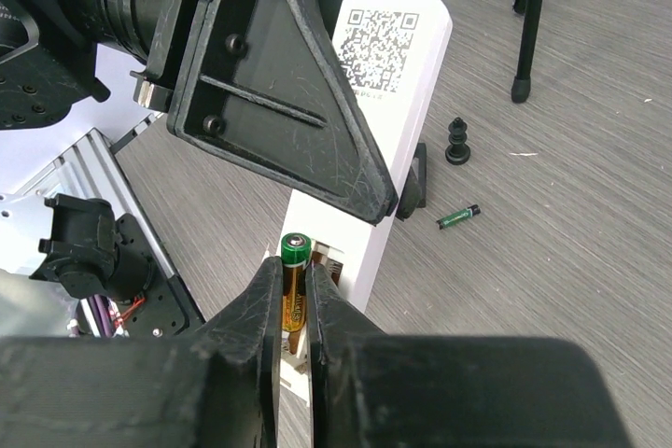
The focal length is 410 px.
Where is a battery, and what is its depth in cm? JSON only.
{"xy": [297, 245], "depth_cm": 13.7}
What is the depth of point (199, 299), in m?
0.470
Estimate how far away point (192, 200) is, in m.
0.535
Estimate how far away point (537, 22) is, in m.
0.381
